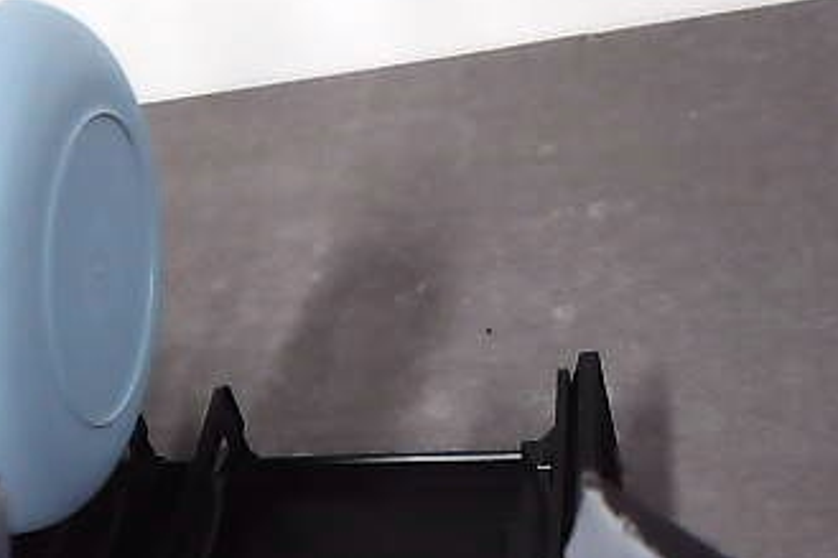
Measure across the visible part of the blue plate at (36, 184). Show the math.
Real size: about 18.1 cm
Edges: (34, 3), (34, 528)
Size in pixels = 528 - 3 = 525 px
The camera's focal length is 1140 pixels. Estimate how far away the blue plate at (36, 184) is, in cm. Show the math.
Distance = focal length * real size / size in pixels = 1140 * 18.1 / 525 = 39.3 cm
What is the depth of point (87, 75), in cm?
40.8
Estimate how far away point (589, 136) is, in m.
0.719
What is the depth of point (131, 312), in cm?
45.2
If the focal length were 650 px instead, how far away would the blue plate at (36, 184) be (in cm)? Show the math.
Distance = focal length * real size / size in pixels = 650 * 18.1 / 525 = 22.4 cm
